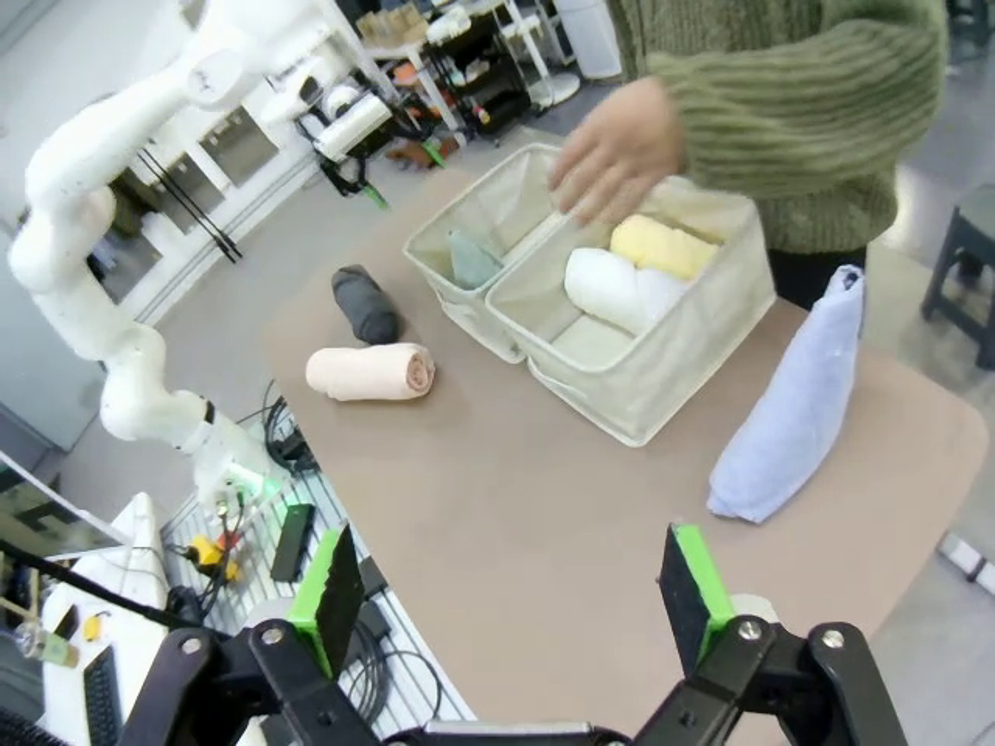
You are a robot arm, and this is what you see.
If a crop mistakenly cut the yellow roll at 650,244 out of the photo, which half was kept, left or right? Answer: left
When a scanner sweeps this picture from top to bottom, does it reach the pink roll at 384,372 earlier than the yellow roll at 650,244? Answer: no
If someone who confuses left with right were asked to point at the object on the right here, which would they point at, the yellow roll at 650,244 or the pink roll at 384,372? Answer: the pink roll
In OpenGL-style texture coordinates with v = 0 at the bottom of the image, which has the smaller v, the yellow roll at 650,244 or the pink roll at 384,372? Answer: the pink roll
